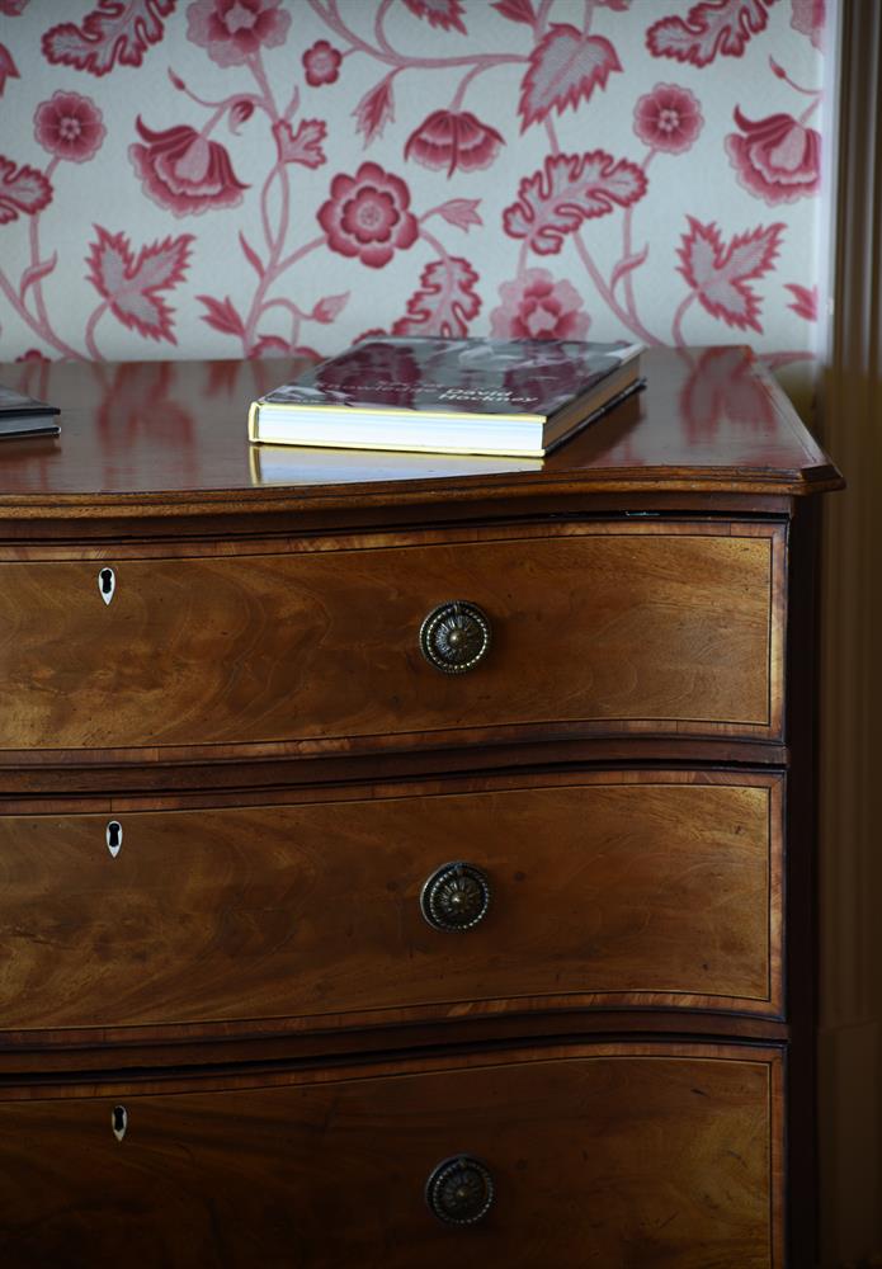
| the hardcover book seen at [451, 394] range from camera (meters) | 1.8 |
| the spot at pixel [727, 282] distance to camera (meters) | 2.2 |
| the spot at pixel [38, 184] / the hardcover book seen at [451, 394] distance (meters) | 0.6 |
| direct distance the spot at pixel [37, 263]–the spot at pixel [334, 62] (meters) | 0.4 |
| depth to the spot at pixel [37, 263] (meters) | 2.2 |
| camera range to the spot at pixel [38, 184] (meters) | 2.2 |
